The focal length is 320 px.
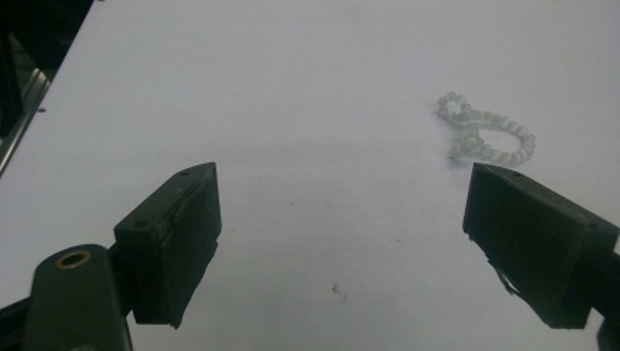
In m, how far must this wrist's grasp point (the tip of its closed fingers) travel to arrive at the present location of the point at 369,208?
0.051

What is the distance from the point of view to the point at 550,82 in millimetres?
229

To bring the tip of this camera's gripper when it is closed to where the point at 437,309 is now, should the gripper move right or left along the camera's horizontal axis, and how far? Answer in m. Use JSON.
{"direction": "right", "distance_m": 0.043}

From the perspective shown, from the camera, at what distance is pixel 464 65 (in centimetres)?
23.4

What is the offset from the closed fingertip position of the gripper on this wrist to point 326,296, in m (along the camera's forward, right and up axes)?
(0.019, -0.003, -0.048)

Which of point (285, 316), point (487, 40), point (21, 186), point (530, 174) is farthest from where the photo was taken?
point (487, 40)

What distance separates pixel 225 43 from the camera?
0.754ft

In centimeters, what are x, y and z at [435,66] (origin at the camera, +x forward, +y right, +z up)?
(23.0, 9.1, 7.9)

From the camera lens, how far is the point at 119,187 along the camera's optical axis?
155 millimetres

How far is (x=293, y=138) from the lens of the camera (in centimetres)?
18.1

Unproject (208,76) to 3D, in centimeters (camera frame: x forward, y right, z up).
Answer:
(20.8, -6.7, 6.5)

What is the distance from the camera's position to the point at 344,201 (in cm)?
15.9

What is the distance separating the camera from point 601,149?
7.57 inches

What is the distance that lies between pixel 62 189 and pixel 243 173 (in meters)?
0.087

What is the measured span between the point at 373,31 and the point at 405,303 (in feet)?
0.679

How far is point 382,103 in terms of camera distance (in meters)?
0.204

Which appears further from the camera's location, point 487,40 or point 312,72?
point 487,40

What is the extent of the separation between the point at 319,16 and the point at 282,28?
1.40 inches

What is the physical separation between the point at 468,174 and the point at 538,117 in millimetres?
79

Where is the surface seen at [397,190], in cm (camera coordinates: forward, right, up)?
(16.5, 4.5, -0.8)

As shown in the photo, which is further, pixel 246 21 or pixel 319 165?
pixel 246 21

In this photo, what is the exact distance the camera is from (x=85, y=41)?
22.1cm

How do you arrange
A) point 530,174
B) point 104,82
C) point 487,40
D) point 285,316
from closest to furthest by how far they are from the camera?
1. point 285,316
2. point 530,174
3. point 104,82
4. point 487,40

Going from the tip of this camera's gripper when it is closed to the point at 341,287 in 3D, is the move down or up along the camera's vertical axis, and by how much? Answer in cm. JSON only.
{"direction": "down", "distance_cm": 4.5}

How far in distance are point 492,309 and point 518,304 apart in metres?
0.012

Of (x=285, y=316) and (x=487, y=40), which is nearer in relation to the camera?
(x=285, y=316)

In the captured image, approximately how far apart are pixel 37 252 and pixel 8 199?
36 millimetres
